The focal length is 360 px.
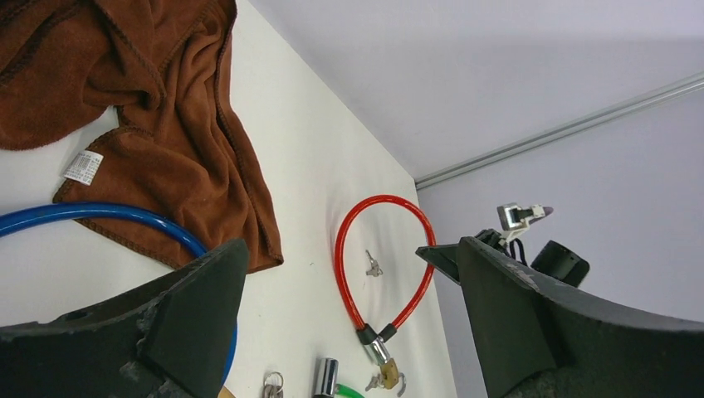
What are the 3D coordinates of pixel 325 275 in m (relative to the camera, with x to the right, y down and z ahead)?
(-0.043, 0.103, 0.489)

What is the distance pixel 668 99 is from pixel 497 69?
0.465m

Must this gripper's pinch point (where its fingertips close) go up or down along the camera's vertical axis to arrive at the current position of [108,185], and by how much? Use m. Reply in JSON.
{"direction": "up", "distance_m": 0.030}

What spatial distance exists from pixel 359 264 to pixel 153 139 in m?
0.366

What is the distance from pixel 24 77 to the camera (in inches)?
9.10

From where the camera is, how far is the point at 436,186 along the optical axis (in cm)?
109.2

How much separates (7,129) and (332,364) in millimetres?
349

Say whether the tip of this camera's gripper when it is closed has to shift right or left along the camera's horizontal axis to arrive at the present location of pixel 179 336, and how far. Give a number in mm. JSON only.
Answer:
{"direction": "left", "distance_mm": 43}

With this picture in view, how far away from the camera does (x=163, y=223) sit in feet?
0.937

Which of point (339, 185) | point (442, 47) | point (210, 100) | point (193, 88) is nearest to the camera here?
point (193, 88)

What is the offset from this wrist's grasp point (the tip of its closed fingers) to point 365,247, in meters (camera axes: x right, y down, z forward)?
(0.016, 0.063, 0.474)

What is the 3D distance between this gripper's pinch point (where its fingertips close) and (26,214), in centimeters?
20.7

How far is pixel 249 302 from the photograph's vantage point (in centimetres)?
35.6

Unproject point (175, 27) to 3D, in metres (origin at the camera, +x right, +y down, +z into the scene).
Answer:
(-0.179, -0.170, 0.350)

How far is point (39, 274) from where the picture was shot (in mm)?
218

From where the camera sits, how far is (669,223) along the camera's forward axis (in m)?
0.768

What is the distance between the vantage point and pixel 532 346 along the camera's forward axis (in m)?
0.086

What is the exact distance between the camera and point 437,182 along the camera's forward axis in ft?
3.570

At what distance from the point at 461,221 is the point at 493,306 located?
935 mm

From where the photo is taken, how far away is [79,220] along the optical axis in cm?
24.6

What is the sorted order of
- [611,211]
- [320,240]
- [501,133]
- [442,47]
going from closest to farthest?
[320,240]
[442,47]
[611,211]
[501,133]

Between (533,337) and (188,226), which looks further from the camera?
(188,226)

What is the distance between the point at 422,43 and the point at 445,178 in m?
0.475

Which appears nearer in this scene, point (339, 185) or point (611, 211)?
point (339, 185)

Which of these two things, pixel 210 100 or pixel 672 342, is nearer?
pixel 672 342

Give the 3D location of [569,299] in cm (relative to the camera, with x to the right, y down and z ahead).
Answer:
(4.8, 2.3, 8.2)

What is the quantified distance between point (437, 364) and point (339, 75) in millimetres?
624
